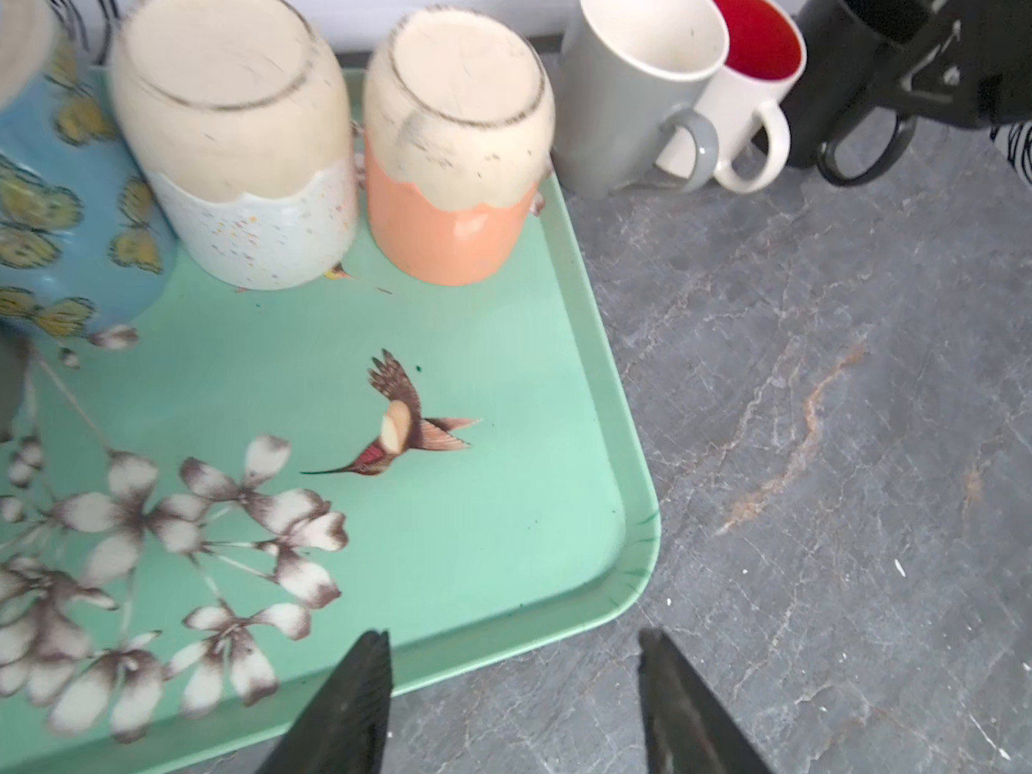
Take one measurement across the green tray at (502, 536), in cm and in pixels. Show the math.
Real size: about 16.5 cm
Edges: (121, 350), (251, 742)
Apparent size = sqrt((251 - 121)^2 + (742 - 350)^2) = 413 px
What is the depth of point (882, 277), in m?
0.373
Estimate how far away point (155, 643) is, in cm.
20.0
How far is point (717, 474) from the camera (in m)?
0.286
